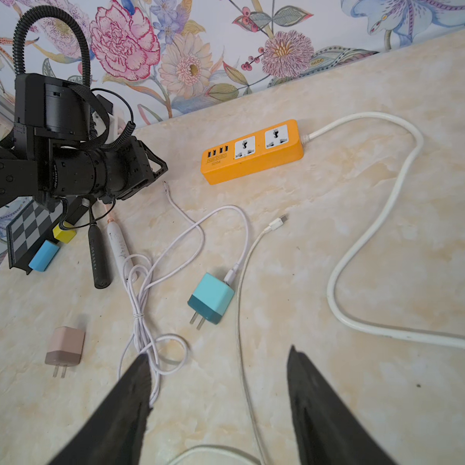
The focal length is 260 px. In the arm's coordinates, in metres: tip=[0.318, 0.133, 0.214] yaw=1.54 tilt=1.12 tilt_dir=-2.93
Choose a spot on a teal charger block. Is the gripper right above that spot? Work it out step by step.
Teal charger block: pixel (212, 296)
Where the gripper would land: (316, 398)
Gap right in the picture ≈ -0.100 m
Gap up in the picture ≈ 0.099 m
Picture right, in the arm's axes = (cos(yaw), sin(yaw)) = (cos(1.54), sin(1.54)) = (0.031, 1.000)
Picture up, in the arm's axes = (-sin(yaw), cos(yaw)) = (-1.000, 0.031)
Move = gap right × picture right + gap up × picture up = -0.100 × (0.031, 1.000) + 0.099 × (-1.000, 0.031) = (-0.102, -0.097) m
Goal = tip + move = (0.318, 0.133) + (-0.102, -0.097) = (0.216, 0.036) m
Length of the move = √((-0.102)² + (-0.097)²) = 0.141 m
Lined up (within 0.02 m)? 0.141 ≥ 0.02, so no
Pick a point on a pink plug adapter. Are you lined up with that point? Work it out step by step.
Pink plug adapter: pixel (67, 340)
Where the gripper would land: (316, 398)
Gap right in the picture ≈ -0.338 m
Gap up in the picture ≈ 0.070 m
Picture right, in the arm's axes = (cos(yaw), sin(yaw)) = (cos(1.54), sin(1.54)) = (0.031, 1.000)
Picture up, in the arm's axes = (-sin(yaw), cos(yaw)) = (-1.000, 0.031)
Move = gap right × picture right + gap up × picture up = -0.338 × (0.031, 1.000) + 0.070 × (-1.000, 0.031) = (-0.080, -0.336) m
Goal = tip + move = (0.318, 0.133) + (-0.080, -0.336) = (0.238, -0.203) m
Length of the move = √((-0.080)² + (-0.336)²) = 0.345 m
Lined up (within 0.02 m)? 0.345 ≥ 0.02, so no
